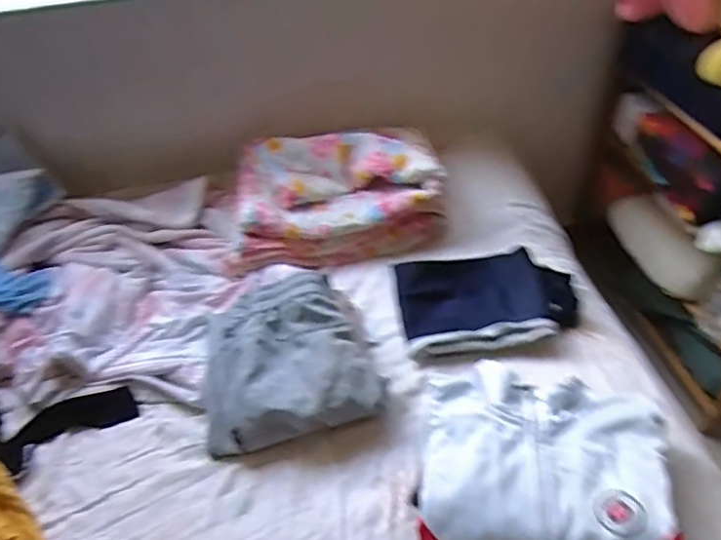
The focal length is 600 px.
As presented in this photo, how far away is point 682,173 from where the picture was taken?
131.3 cm

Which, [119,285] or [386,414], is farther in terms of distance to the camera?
[119,285]

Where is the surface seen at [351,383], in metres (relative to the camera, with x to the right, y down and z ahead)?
(-0.013, 0.175, 0.932)

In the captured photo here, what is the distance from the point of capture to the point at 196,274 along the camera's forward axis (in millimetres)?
1253

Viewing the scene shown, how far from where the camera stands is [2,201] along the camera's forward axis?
1254 millimetres

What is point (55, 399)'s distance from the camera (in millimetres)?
1040

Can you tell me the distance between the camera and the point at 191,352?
1.075 metres

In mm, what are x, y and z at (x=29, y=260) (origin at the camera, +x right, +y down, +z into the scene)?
(-682, -19, 1251)

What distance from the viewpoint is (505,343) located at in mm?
1036

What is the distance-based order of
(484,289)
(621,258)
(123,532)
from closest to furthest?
(123,532) < (484,289) < (621,258)

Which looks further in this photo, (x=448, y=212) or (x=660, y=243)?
(x=660, y=243)

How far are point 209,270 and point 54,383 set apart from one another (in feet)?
1.174

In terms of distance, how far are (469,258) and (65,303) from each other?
784 mm

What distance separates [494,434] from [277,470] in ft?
1.097

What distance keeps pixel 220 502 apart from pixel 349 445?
211 millimetres

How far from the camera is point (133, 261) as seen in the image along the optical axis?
1.243 m

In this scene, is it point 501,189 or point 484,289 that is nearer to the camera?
point 484,289

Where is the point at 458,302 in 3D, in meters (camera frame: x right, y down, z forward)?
(0.183, 0.061, 1.129)

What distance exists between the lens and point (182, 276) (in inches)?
48.29

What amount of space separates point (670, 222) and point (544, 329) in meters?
0.622

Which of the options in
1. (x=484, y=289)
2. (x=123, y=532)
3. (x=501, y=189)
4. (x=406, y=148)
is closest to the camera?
(x=123, y=532)

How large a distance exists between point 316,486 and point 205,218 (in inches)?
26.00

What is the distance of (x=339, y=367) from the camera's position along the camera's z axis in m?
0.937
